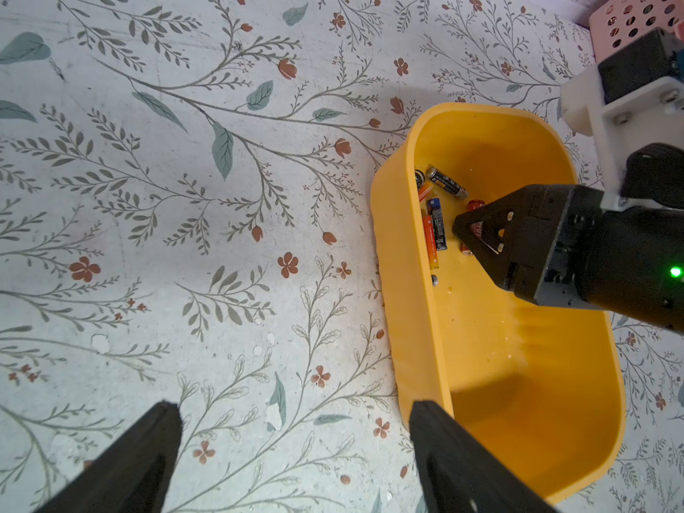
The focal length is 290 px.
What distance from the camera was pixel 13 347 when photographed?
0.444 ft

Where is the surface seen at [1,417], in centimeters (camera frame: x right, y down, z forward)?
(-18.0, 8.1, 13.0)

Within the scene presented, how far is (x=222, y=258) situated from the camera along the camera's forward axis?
189 millimetres

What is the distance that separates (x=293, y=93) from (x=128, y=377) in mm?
221

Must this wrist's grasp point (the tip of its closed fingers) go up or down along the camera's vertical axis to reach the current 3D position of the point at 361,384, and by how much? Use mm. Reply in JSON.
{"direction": "down", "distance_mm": 42}

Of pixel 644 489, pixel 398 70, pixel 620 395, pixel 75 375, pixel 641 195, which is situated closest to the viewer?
pixel 75 375

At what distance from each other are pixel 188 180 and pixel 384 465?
0.241m

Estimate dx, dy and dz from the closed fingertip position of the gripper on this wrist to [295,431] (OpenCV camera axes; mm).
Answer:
(-20, 64, 102)

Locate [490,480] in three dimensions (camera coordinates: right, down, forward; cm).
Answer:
(3.1, 4.4, 6.5)

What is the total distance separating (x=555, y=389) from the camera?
10.23 inches

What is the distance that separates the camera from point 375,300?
236mm

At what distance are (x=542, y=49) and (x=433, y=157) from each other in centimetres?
23.8

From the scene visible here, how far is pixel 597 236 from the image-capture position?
0.175 meters

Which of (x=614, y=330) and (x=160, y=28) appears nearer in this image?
(x=160, y=28)

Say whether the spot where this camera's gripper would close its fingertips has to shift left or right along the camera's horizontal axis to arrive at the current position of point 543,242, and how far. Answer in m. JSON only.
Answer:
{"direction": "right", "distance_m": 0.128}

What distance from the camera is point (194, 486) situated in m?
0.166

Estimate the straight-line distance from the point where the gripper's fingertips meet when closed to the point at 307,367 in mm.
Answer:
115

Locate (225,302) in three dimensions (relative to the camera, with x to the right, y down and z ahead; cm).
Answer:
(-8.0, 2.9, 18.7)

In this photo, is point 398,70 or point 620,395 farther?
point 398,70

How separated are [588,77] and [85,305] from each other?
324mm

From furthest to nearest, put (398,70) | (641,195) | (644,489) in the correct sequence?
(644,489), (398,70), (641,195)

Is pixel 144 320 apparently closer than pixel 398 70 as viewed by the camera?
Yes

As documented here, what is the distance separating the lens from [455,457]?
0.247 feet

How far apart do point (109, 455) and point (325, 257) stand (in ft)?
0.559

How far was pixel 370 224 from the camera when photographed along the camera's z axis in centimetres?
24.2

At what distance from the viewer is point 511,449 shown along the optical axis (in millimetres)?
246

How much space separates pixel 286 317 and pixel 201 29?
20.9cm
